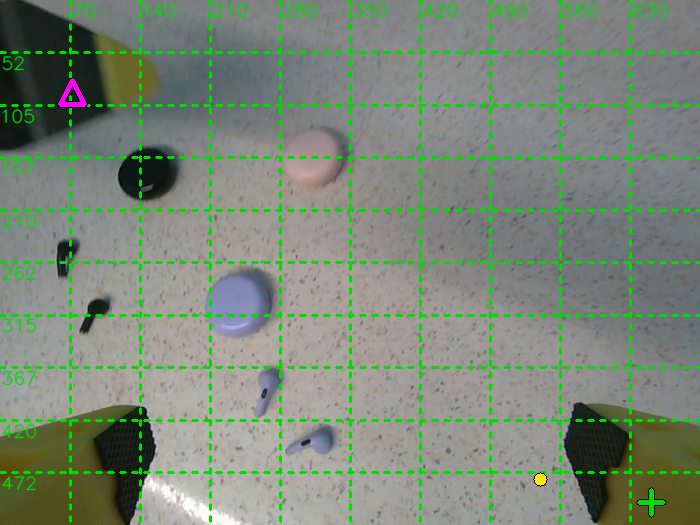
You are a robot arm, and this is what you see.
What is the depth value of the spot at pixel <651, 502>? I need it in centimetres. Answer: about 6.8 centimetres
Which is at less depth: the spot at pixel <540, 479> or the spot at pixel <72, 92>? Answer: the spot at pixel <72, 92>
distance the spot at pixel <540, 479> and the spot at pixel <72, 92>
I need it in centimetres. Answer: about 34.2 centimetres
